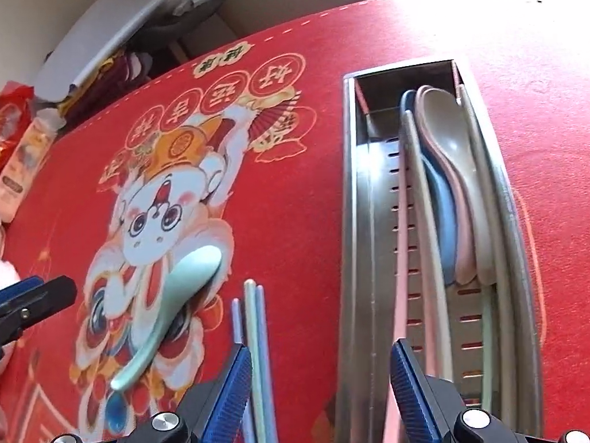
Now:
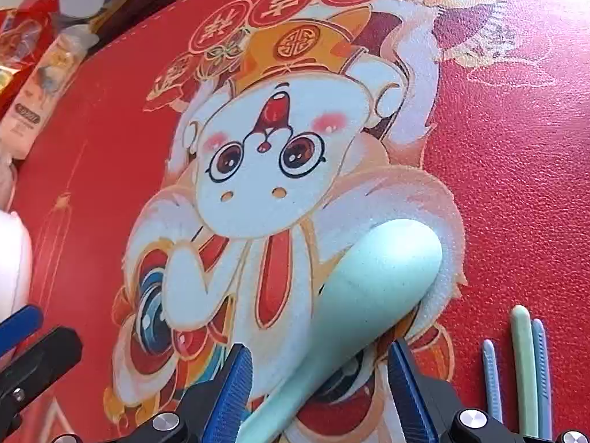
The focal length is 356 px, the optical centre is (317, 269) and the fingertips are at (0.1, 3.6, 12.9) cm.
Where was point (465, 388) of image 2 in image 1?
[226, 325]
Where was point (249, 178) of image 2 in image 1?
[147, 233]
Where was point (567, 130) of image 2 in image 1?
[301, 179]
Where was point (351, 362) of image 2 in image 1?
[181, 319]
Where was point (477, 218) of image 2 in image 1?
[242, 239]
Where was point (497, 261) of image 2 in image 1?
[247, 259]
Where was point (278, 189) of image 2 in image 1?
[159, 238]
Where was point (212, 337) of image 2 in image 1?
[125, 319]
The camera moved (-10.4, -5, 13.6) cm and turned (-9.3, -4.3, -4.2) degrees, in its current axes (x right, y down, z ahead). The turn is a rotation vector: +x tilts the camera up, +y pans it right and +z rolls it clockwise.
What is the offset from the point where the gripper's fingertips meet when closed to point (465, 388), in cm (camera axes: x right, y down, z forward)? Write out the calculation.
Same point in image 1: (226, 325)
Lens distortion: too large to triangulate
Depth by eye ≈ 12.1 cm
Right of the camera ≈ 5.6 cm
Down from the camera ≈ 4.5 cm
Offset = (right, down, depth) - fingertips = (5.6, 4.5, 12.1) - (0.1, 3.6, 12.9) = (5.5, 0.9, -0.8) cm
Between the fingers? no
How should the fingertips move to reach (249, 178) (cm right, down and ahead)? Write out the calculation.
Same point in image 1: (147, 233)
Lens distortion: too large to triangulate
Depth by eye ≈ 19.5 cm
Right of the camera = (x - centre x) · depth / focal length = (249 - 317) · 19.5 / 356 = -3.7 cm
Down from the camera = (y - centre y) · depth / focal length = (178 - 269) · 19.5 / 356 = -5.0 cm
Offset = (right, down, depth) - fingertips = (-3.7, -5.0, 19.5) - (0.1, 3.6, 12.9) = (-3.8, -8.6, 6.6) cm
Between the fingers? no
